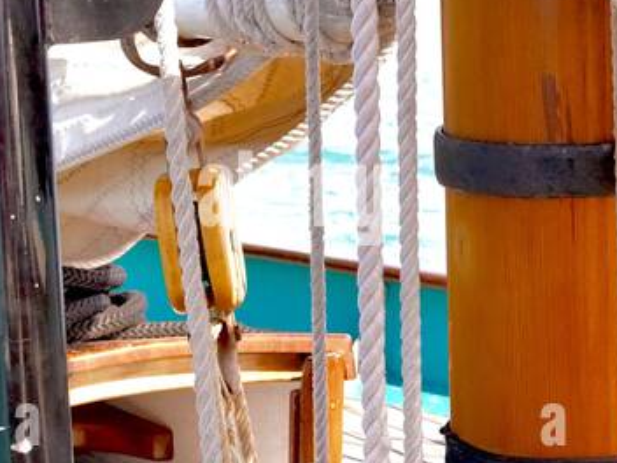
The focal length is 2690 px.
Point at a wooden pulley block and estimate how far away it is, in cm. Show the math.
Location: (209, 241)
Endpoints: (195, 172), (214, 313)
Span in pixels = sqrt((214 - 195)**2 + (313 - 172)**2) = 142 px
Physical span ~ 16.9 cm
Distance from the camera = focal length * physical span / span in pixels = 2690 * 16.9 / 142 = 320.1 cm
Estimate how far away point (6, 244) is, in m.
2.261
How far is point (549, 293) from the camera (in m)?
2.947
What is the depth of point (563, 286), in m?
2.947
